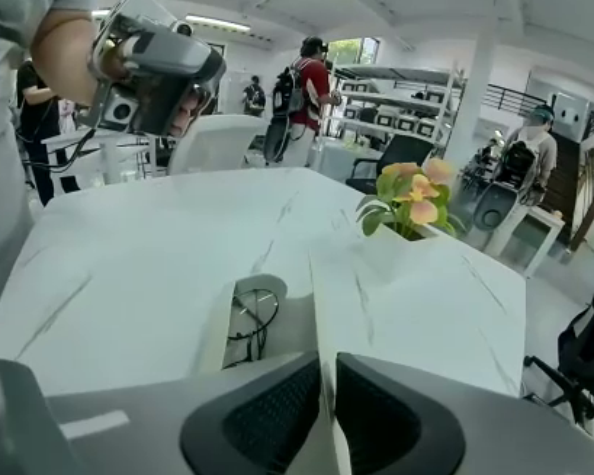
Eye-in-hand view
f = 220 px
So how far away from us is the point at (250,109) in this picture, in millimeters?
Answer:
4967 millimeters
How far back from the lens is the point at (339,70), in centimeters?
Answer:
328.0 centimeters
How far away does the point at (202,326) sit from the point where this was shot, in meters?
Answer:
0.179 meters
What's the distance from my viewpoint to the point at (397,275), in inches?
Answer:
10.2 inches
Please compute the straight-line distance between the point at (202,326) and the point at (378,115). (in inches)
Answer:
144.1 inches
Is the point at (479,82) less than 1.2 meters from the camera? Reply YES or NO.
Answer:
NO
